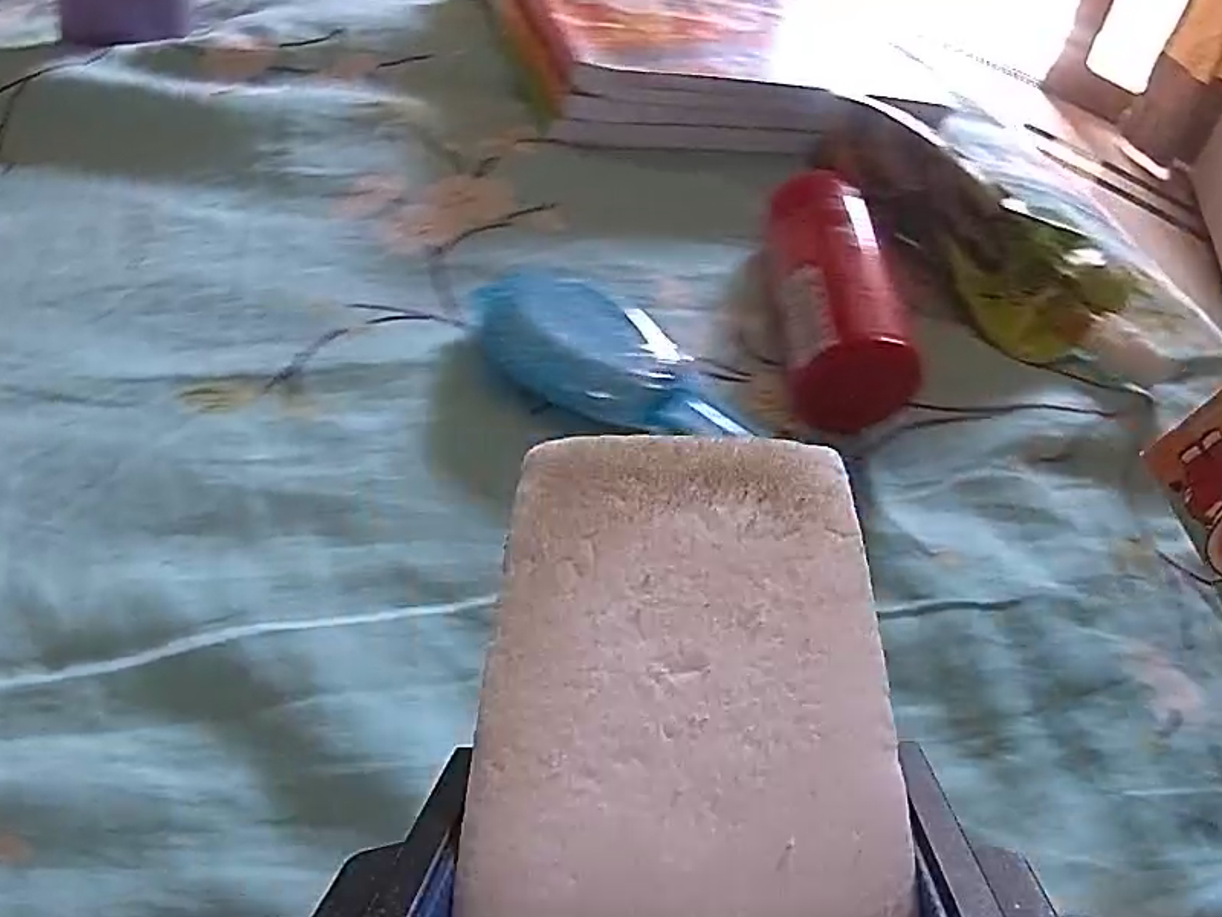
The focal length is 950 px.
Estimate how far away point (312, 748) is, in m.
0.16
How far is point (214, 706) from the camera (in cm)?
15.6
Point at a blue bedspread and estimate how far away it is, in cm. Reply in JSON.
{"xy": [14, 570], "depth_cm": 16.2}
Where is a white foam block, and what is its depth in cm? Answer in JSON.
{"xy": [685, 833], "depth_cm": 9.4}
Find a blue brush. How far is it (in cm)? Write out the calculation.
Location: (565, 343)
Opposite edges: (475, 304), (718, 403)
Apparent span = sqrt((718 - 475)**2 + (403 - 304)**2) = 262 px
Physical span ~ 6.5 cm
Depth = focal length * physical span / apparent span = 950 * 6.5 / 262 = 23.6 cm
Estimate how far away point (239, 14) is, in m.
0.33
